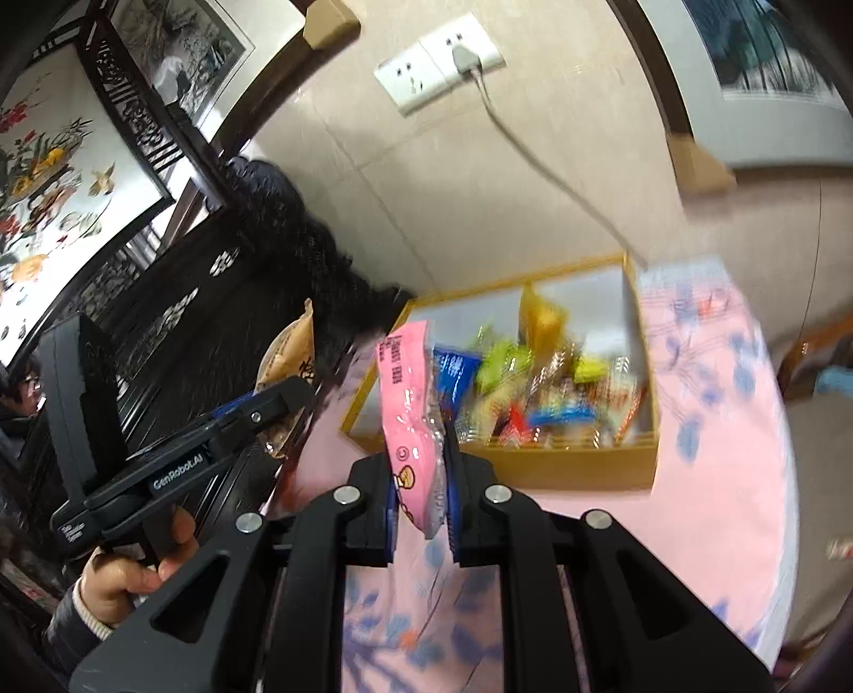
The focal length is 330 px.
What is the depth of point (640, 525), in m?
0.226
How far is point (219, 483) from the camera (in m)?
0.435
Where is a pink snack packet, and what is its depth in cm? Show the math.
Pixel: (410, 422)
Endpoints: (384, 435), (439, 427)
Span in pixels = sqrt((439 - 384)^2 + (435 - 427)^2) = 56 px
Physical span: about 1.7 cm
Distance from the camera = focal length * physical span / span in pixels = 330 * 1.7 / 56 = 10.0 cm
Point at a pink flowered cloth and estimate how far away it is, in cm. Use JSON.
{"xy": [421, 621], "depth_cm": 26.3}
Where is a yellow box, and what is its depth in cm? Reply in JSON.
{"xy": [596, 292], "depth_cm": 36.1}
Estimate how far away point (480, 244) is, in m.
0.541
